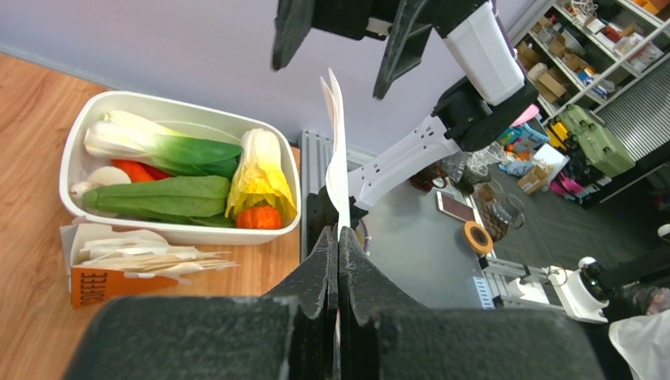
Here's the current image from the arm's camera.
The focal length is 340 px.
Is the surface at (565, 178) in front of the surface at (82, 248), as seen from the camera? Answer yes or no. Answer: no
distance from camera to the surface at (92, 279)? Answer: around 0.389 m
Which is at a greater distance from the camera, the surface at (360, 43) or the surface at (590, 41)? Answer: the surface at (590, 41)
What's the camera's distance to the surface at (92, 146)? Answer: around 0.516 m
